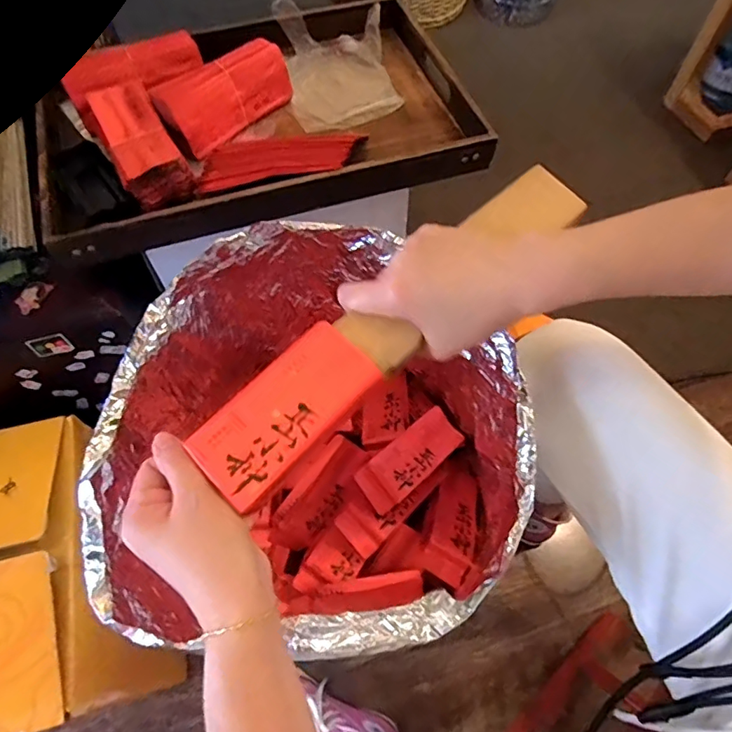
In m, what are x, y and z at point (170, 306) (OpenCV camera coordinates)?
(-0.176, -0.053, 0.450)

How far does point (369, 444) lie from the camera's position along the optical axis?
603mm

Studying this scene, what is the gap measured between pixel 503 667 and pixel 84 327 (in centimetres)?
71.5

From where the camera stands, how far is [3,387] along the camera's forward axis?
0.550m

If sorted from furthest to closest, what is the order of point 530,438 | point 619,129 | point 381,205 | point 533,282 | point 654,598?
point 619,129, point 381,205, point 654,598, point 530,438, point 533,282

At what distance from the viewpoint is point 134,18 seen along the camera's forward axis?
49.19 inches

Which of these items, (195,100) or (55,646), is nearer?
(55,646)

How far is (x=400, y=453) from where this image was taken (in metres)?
0.560

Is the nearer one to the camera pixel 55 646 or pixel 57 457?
pixel 55 646

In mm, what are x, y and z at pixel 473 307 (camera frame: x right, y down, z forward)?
(65, -36, 304)

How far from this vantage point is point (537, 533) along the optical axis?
74.6cm

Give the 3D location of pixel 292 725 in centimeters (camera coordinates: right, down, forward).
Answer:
(-3.9, 19.3, 26.8)

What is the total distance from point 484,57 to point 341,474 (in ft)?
4.912

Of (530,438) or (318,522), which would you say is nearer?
(530,438)

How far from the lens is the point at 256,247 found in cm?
47.5

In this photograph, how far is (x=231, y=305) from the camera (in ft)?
1.713

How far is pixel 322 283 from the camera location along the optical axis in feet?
1.824

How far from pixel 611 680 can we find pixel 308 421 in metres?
0.676

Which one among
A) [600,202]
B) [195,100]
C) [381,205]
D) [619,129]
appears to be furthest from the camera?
[600,202]

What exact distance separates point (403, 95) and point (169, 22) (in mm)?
1030

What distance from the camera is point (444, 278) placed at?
12.06 inches

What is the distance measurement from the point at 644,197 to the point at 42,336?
5.218 ft

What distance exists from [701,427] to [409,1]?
1.563m
